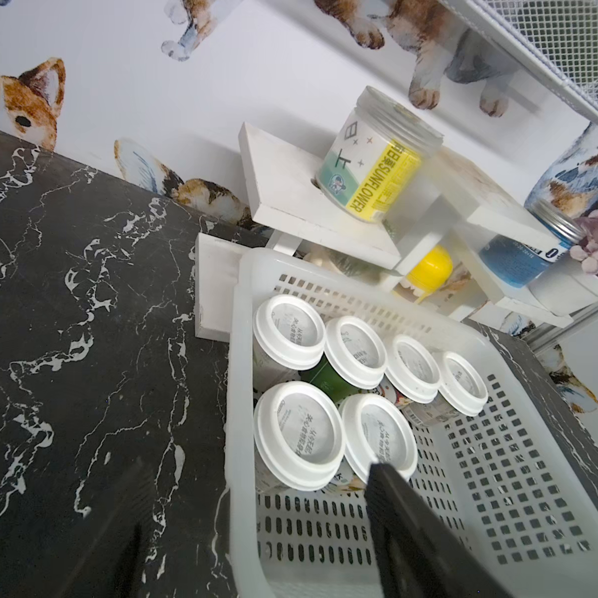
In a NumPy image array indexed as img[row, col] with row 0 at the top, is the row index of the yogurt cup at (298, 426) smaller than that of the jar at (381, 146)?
no
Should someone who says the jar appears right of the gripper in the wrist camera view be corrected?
no
